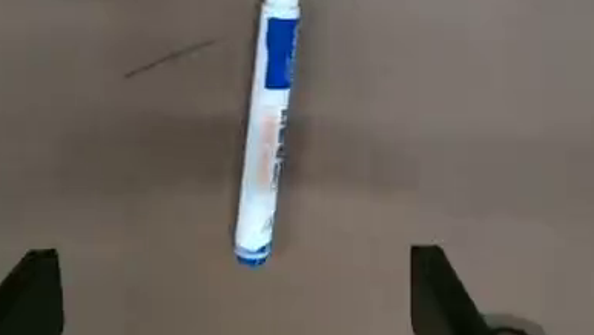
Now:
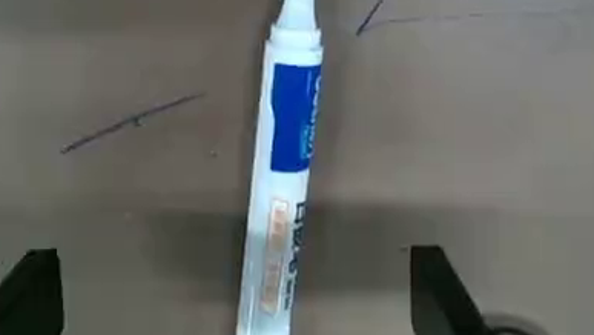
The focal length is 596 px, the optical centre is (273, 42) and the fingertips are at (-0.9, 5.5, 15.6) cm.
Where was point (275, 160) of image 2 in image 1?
[267, 83]
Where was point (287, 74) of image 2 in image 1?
[277, 25]
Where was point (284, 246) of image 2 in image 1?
[273, 140]
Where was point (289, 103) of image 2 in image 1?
[277, 44]
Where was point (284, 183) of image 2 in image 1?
[273, 98]
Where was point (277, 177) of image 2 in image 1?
[268, 94]
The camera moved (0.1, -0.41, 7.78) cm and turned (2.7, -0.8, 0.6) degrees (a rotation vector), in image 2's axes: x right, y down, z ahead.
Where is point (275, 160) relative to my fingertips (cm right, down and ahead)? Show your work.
In image 1: (267, 83)
Lens distortion: small
Without the rotation = (267, 83) rotated by (-2.7, 0.8, -0.6) degrees = (276, 111)
Parallax in y = 111 − 160 = -49 px
Pixels from centre = 111 − 42 = 69 px
Depth = (focal length × move down − pixels from centre × move ahead) ÷ parallax = (596 × (-0.41) − 69 × 7.78) ÷ (-49) = (-244.36 − 536.82) ÷ (-49) = -781.18 ÷ (-49) = 15.9 cm
Right of the camera = (x − centre x) × depth ÷ focal length = (275 − 273) × 15.9 ÷ 596 = 0.1 cm
Down from the camera = (y − centre y) × depth ÷ focal length = (160 − 42) × 15.9 ÷ 596 = 3.1 cm
From the fingertips = (right, down, depth) − fingertips = (0.1, 3.1, 15.9) − (-0.9, 5.5, 15.6) = (1.0, -2.4, 0.3) cm
Between the fingers? no
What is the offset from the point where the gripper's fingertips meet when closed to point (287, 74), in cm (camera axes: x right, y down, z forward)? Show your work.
In image 1: (277, 25)
Lens distortion: small
Without the rotation = (277, 25) rotated by (-2.7, 0.8, -0.6) degrees = (285, 53)
Parallax in y = 53 − 74 = -21 px
Pixels from centre = 53 − 42 = 11 px
Depth = (focal length × move down − pixels from centre × move ahead) ÷ parallax = (596 × (-0.41) − 11 × 7.78) ÷ (-21) = (-244.36 − 85.58) ÷ (-21) = -329.94 ÷ (-21) = 15.7 cm
Right of the camera = (x − centre x) × depth ÷ focal length = (287 − 273) × 15.7 ÷ 596 = 0.4 cm
Down from the camera = (y − centre y) × depth ÷ focal length = (74 − 42) × 15.7 ÷ 596 = 0.8 cm
From the fingertips = (right, down, depth) − fingertips = (0.4, 0.8, 15.7) − (-0.9, 5.5, 15.6) = (1.3, -4.7, 0.1) cm
Between the fingers? no
